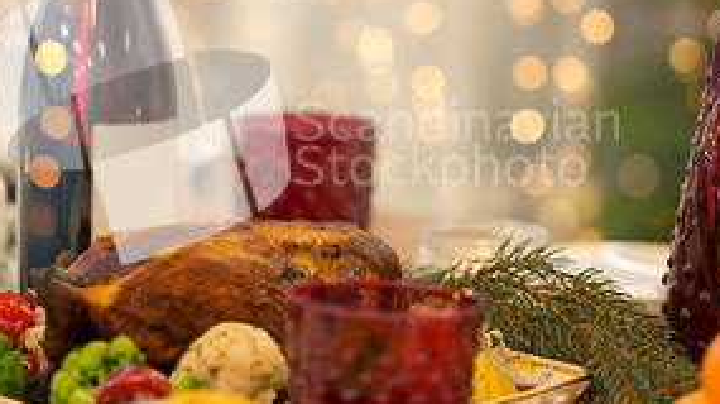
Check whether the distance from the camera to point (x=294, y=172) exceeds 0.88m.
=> yes
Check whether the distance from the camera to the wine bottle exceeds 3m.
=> no
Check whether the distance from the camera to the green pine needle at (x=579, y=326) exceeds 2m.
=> no
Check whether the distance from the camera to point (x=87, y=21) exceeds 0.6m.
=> yes
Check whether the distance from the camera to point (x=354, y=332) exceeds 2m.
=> no
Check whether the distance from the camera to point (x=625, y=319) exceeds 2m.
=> no
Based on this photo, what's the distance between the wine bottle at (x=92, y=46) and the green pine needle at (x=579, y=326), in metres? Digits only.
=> 0.41
